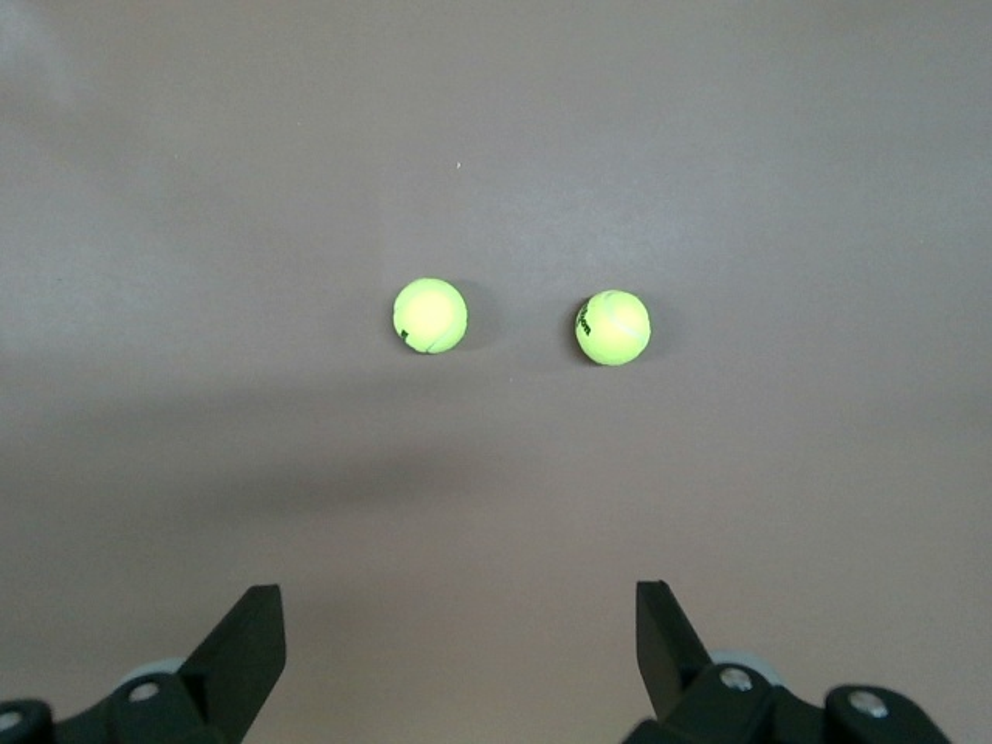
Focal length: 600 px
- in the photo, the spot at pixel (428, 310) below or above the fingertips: above
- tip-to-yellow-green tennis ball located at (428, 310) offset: left 5 cm / up 7 cm / forward 37 cm
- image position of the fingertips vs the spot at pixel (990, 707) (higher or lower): higher
